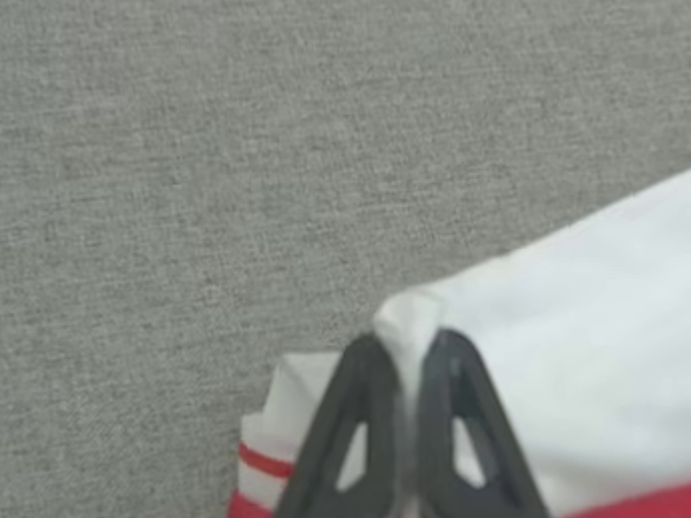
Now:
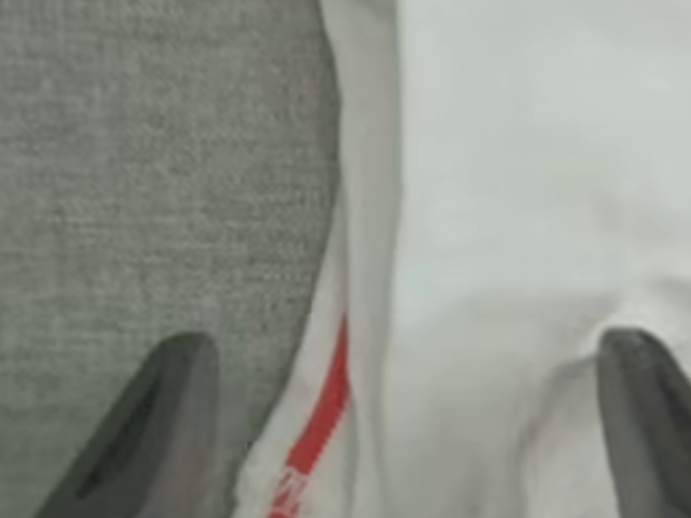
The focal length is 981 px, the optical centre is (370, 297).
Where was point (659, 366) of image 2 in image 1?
moved
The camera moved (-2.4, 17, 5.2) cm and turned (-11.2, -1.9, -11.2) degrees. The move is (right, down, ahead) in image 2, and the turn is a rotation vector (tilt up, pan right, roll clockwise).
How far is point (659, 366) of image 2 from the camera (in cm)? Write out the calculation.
Same point in image 1: it moved, so can't triangulate
Depth ≈ 9.7 cm
